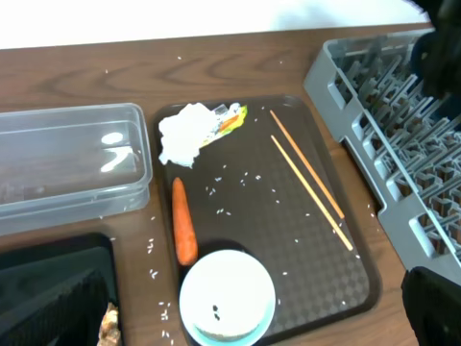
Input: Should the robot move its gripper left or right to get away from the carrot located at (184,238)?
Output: Right
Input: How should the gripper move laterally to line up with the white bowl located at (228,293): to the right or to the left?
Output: Left
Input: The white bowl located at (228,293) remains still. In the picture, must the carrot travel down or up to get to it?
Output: Down
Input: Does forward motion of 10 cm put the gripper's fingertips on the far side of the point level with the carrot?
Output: No
